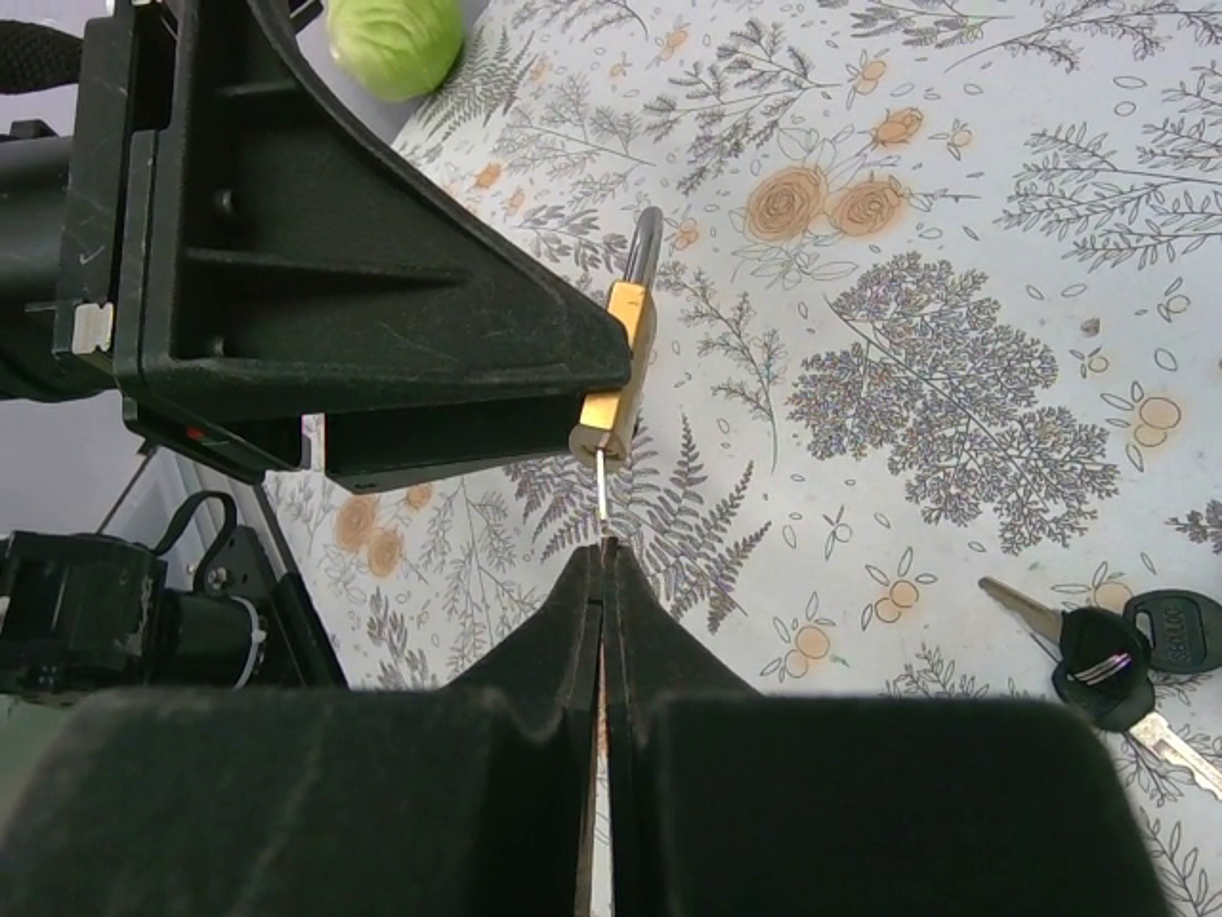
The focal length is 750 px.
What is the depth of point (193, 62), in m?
0.135
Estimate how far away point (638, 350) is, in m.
0.151
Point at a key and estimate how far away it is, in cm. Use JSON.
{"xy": [1180, 621], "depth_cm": 19.7}
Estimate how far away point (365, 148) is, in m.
0.142
